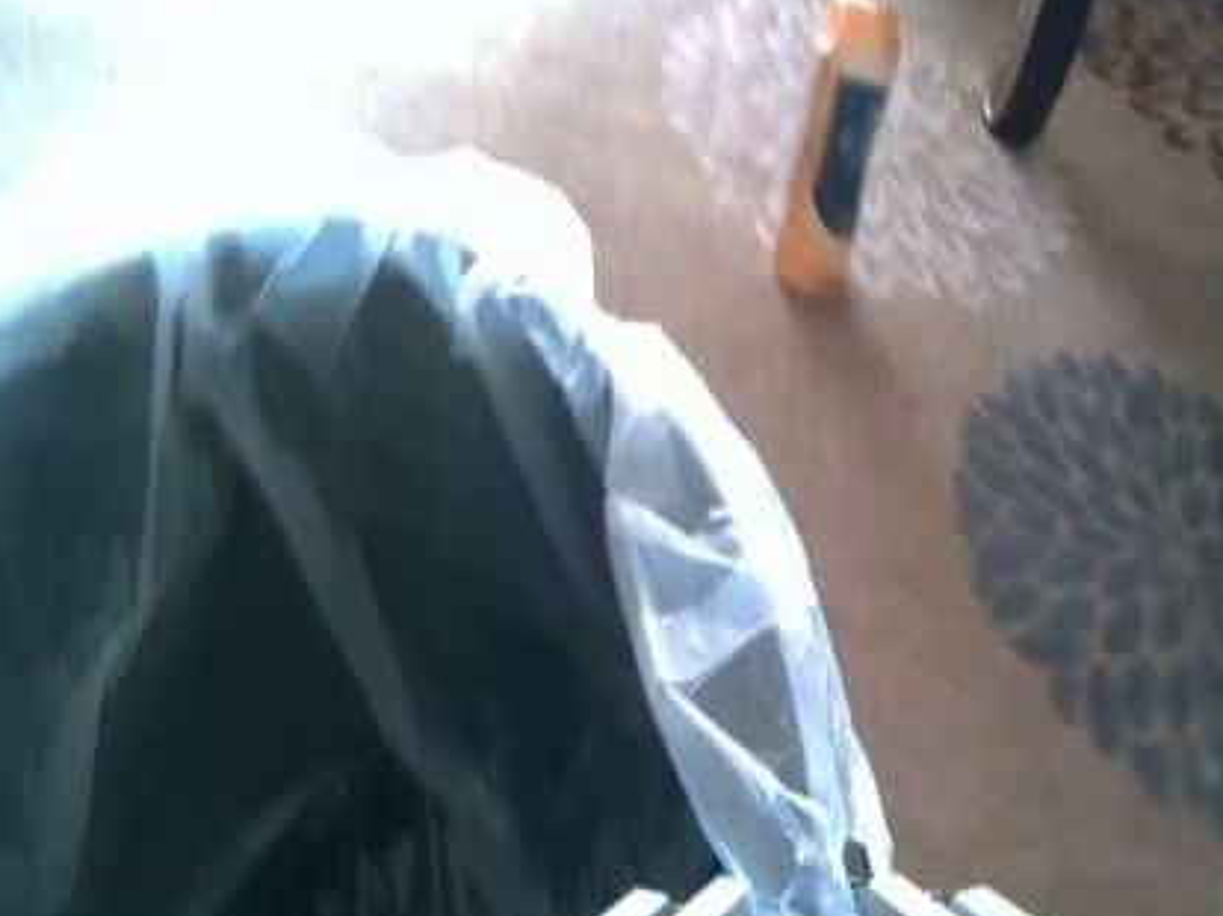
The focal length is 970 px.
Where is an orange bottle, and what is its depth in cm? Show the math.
Location: (828, 116)
Endpoints: (807, 108), (879, 125)
Span in the image = sqrt((879 - 807)**2 + (125 - 108)**2) = 74 px
Real span ~ 5.5 cm
Distance = focal length * real span / span in the image = 970 * 5.5 / 74 = 72.1 cm
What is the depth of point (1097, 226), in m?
0.98
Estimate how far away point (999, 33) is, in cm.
118.2
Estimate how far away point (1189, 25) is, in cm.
133.1
